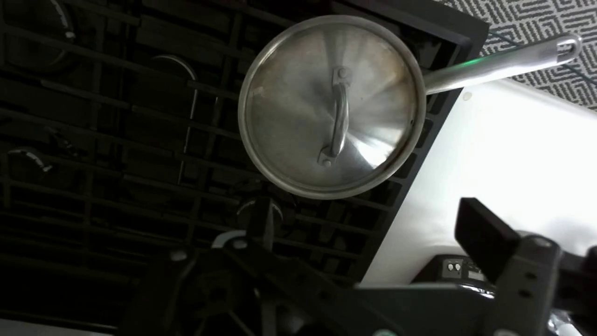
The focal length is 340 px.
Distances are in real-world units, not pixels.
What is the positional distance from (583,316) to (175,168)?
464 mm

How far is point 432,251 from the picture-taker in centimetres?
62.4

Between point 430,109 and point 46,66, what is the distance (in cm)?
49.9

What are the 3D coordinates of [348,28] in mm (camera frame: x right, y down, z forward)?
(45, -137, 329)

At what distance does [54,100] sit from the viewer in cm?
44.2

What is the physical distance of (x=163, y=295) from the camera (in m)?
0.090

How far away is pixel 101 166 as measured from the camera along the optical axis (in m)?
0.468

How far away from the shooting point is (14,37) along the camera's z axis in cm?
39.7

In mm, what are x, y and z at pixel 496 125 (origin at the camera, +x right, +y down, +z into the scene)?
(298, -68, 521)

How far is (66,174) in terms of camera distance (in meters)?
0.479

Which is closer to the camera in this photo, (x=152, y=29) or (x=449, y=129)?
(x=152, y=29)

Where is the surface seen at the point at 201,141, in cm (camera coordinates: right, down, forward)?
(-13.8, -4.0, 47.3)

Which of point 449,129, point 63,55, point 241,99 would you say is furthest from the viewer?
point 449,129

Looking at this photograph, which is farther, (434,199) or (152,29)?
(434,199)

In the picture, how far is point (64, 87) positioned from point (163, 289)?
17.64 inches

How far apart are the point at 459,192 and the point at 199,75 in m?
0.445

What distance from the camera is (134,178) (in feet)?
1.566

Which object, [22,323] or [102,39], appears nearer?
[102,39]

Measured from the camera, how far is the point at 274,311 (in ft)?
0.322

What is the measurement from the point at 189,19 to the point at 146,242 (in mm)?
332

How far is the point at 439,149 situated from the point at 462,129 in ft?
0.145

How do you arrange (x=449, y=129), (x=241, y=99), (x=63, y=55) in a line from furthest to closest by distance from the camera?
(x=449, y=129) → (x=63, y=55) → (x=241, y=99)

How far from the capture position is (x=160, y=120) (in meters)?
0.456
